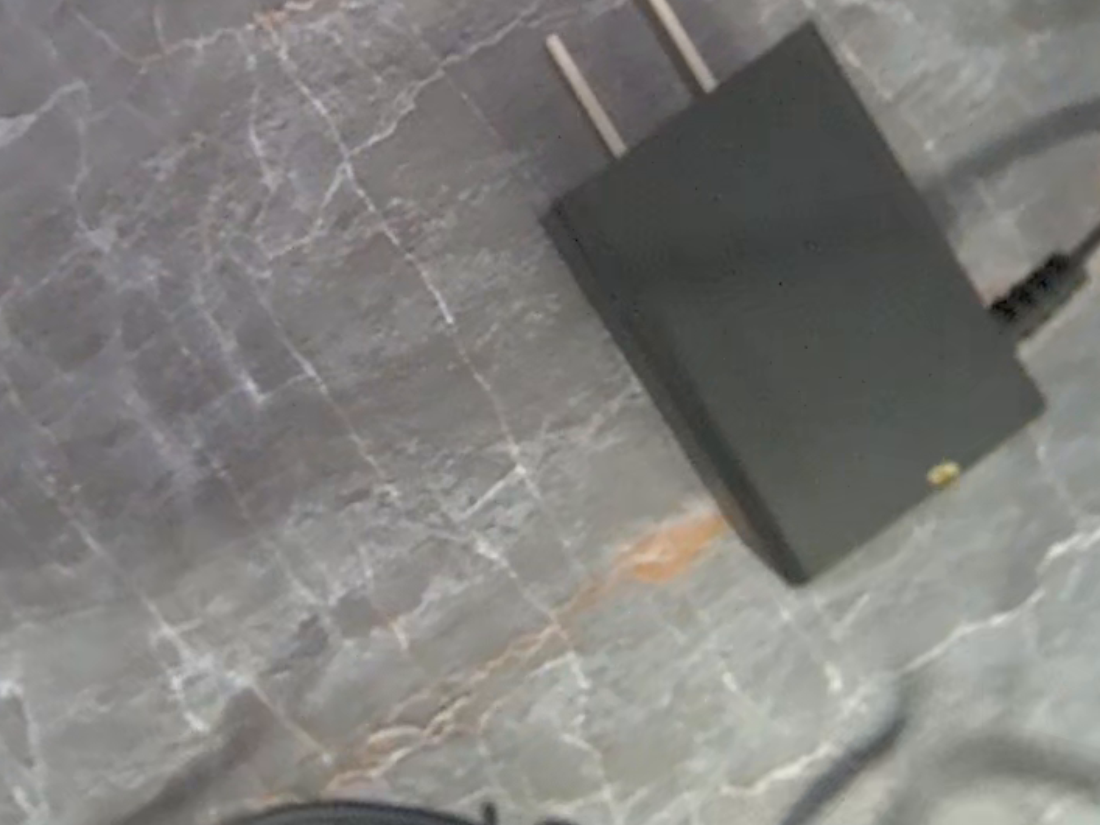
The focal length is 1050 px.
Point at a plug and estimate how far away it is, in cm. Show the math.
Location: (808, 332)
Opposite edges: (618, 344), (900, 164)
Size in the image = √((900 - 618)² + (344 - 164)²) = 335 px
Physical size ≈ 3.5 cm
Distance = focal length × physical size / size in the image = 1050 × 3.5 / 335 = 11.0 cm
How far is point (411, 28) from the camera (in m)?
0.138
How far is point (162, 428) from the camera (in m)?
0.138
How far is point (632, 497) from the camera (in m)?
0.140
